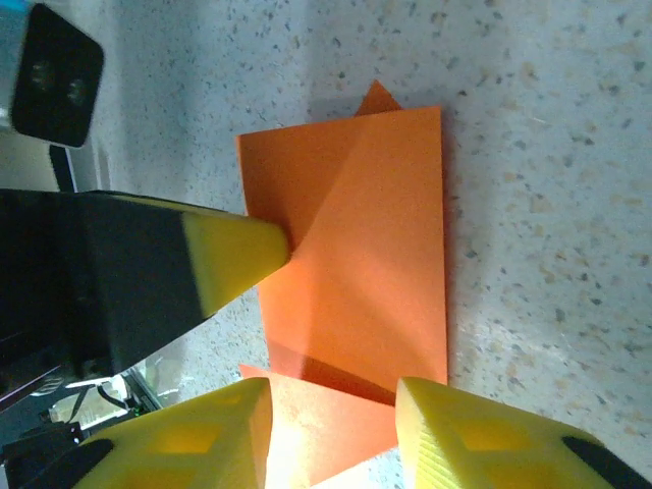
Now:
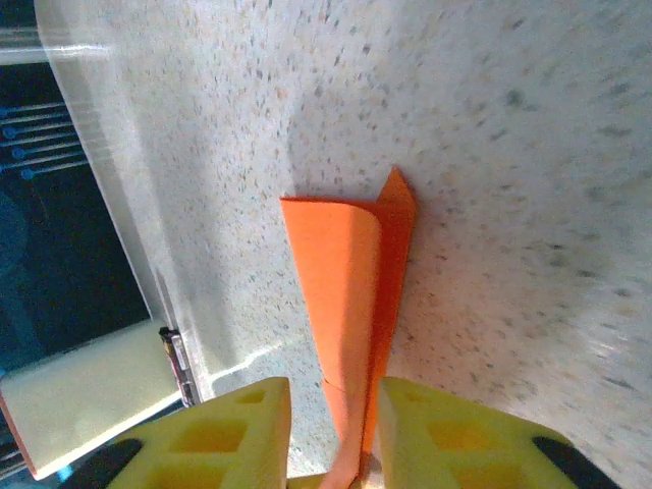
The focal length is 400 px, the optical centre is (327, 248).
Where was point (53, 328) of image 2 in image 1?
out of view
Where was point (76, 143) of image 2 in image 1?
out of view
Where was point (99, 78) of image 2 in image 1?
out of view
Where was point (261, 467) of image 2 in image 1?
on the gripper
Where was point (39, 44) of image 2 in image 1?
out of view
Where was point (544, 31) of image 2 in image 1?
out of view
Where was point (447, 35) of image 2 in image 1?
out of view
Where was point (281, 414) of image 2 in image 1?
on the gripper
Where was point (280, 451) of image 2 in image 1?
on the gripper
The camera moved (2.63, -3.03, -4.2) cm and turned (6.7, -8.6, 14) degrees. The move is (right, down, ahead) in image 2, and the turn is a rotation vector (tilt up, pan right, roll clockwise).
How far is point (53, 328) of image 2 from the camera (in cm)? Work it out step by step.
In image 1: out of view, so can't triangulate
Depth by eye ~ 68.2 cm
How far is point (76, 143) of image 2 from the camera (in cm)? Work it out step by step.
In image 1: out of view, so can't triangulate
Depth by eye ~ 72.0 cm
